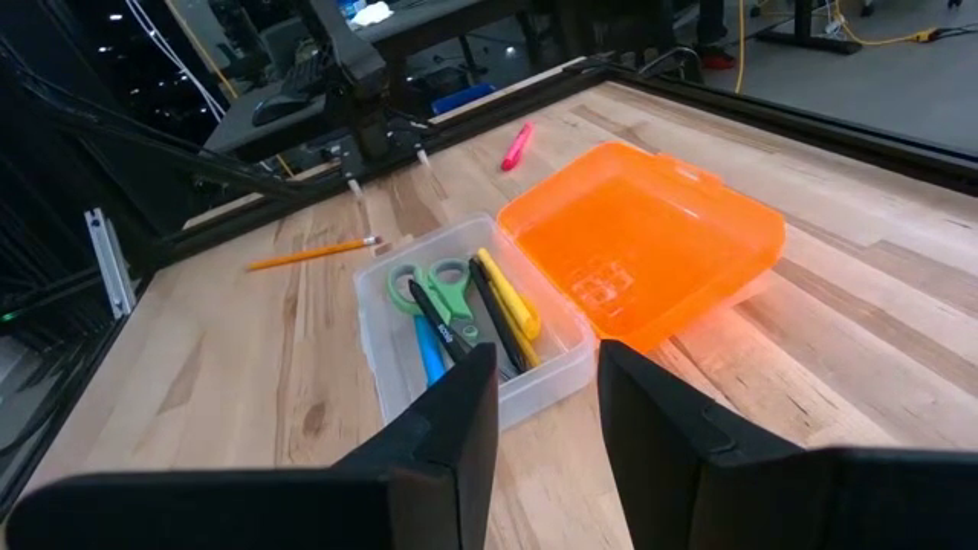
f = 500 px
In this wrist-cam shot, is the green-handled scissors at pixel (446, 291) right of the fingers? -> no
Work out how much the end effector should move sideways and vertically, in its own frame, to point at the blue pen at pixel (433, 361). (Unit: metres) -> The gripper should go 0.055 m left and 0.119 m down.
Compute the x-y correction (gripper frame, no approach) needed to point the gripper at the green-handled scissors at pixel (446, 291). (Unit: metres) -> You'd move 0.052 m left and 0.097 m down.
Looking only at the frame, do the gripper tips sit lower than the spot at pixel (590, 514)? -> No.
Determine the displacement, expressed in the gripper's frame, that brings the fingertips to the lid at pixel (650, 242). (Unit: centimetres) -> The hand-frame displacement from the fingertips to the lid at pixel (650, 242) is 10.8 cm right, 5.7 cm down and 27.6 cm forward.
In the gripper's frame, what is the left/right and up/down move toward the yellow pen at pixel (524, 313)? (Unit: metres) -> Go 0.008 m right and 0.094 m down.
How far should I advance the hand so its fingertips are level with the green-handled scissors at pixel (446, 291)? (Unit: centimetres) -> About 27.2 cm, forward only.
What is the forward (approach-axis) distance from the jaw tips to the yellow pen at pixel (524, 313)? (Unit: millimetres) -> 222 mm.
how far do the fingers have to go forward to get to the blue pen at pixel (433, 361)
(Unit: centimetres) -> The blue pen at pixel (433, 361): 20.0 cm.
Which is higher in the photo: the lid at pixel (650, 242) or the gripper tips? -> The lid at pixel (650, 242) is higher in the photo.
